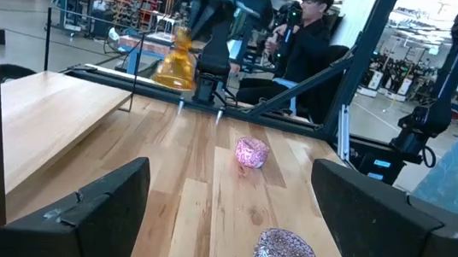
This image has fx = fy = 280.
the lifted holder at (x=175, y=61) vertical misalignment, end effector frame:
Up by 0.8 cm
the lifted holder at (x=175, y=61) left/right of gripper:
Left
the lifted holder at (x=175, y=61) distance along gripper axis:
33.0 cm
